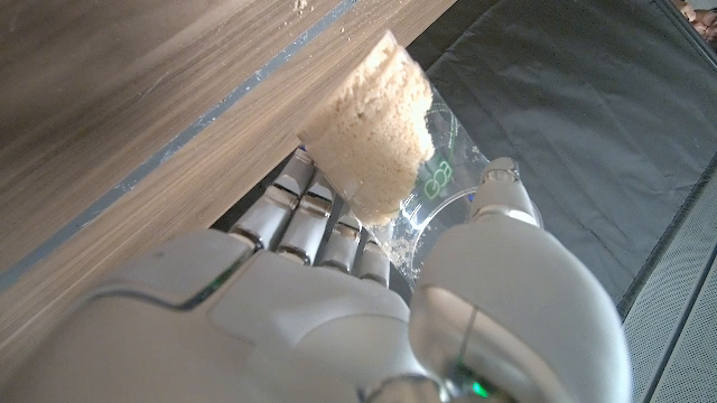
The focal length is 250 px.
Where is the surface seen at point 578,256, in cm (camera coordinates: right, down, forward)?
(58.1, 11.6, 67.1)

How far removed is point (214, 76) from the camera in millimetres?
220

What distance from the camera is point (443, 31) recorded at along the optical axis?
2.145 feet

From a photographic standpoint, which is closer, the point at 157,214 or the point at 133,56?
the point at 133,56

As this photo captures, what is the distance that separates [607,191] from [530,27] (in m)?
0.483

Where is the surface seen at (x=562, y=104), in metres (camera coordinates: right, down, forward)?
(0.560, -0.274, 0.697)

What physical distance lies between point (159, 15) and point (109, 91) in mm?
57

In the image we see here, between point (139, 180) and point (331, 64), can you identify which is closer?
point (139, 180)

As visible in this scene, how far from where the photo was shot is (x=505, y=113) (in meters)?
0.662

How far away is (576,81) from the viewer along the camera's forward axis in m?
0.712

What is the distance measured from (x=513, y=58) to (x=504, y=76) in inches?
2.42

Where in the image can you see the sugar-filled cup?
(385, 133)

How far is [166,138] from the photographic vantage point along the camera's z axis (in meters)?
0.229

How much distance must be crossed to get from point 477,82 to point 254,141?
586mm

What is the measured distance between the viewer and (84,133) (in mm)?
169

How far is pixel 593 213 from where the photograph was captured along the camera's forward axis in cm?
69.0

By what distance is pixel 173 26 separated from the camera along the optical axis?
16.3 cm

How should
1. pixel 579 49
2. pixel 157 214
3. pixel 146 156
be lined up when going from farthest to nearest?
1. pixel 579 49
2. pixel 157 214
3. pixel 146 156
